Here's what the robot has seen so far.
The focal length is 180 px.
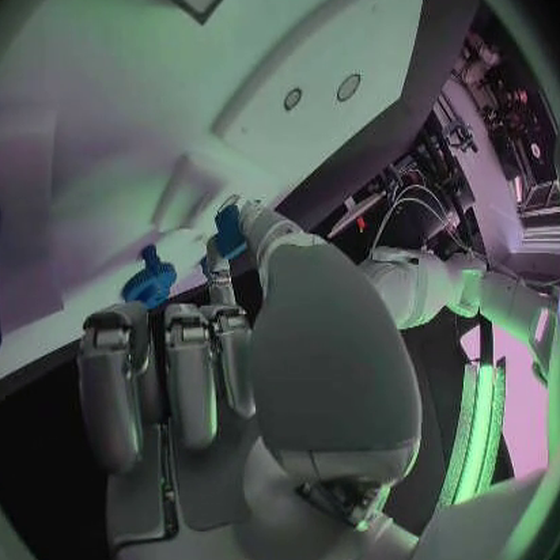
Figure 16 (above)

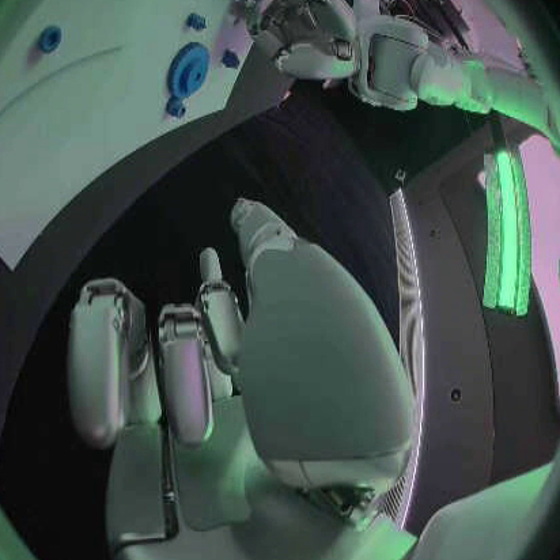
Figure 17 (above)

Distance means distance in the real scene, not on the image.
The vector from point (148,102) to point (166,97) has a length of 3 centimetres.
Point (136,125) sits 14 centimetres from the camera.
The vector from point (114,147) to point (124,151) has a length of 2 centimetres.
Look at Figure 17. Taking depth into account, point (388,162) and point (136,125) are 288 centimetres apart.
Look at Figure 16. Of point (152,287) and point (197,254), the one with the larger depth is point (197,254).
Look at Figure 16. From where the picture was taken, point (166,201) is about 10 centimetres away.
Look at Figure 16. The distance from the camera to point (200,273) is 27 centimetres.
